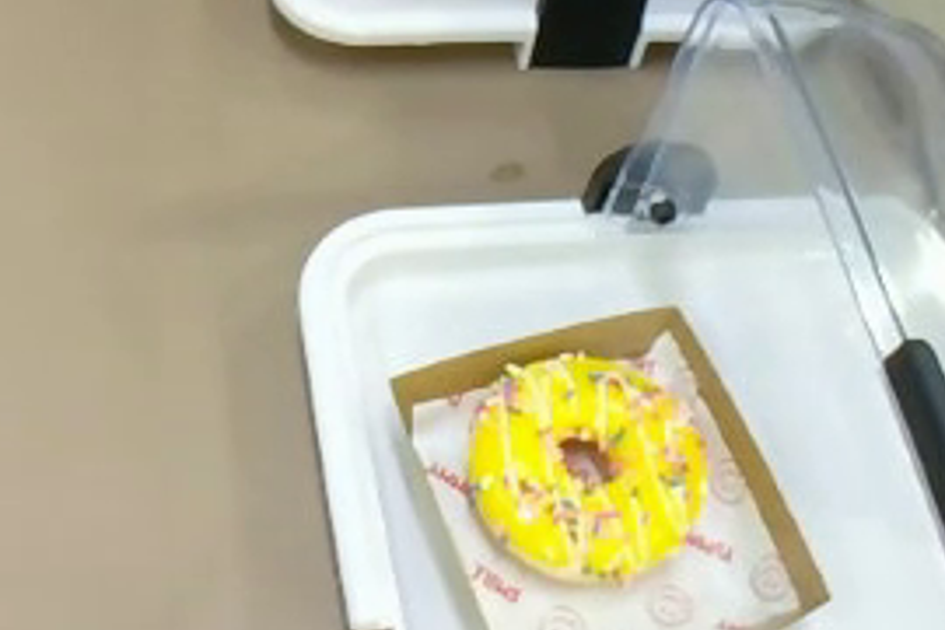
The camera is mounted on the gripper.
Give your best guess for how wide the yellow donut @ column 561, row 418 is. Give it in mm. Leave out the unit.

92

What's the camera depth reading for the yellow donut @ column 561, row 418? Give it in mm. Leave out the unit.

487

